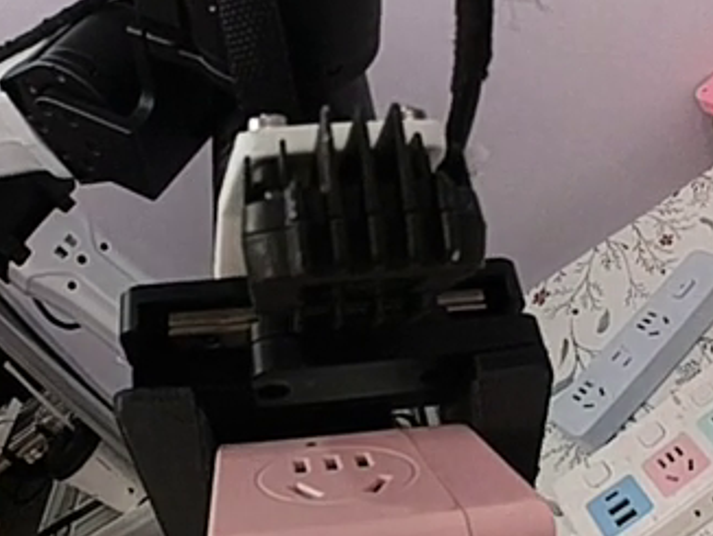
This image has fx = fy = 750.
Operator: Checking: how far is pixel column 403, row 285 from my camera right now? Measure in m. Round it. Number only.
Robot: 0.11
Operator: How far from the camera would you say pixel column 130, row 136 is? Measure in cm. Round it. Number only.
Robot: 24
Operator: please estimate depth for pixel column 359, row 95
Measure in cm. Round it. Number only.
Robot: 22
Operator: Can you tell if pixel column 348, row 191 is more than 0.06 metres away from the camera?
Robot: yes
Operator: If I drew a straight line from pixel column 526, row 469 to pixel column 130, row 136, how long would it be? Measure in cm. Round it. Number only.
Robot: 16
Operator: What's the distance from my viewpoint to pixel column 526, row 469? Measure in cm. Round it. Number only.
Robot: 18
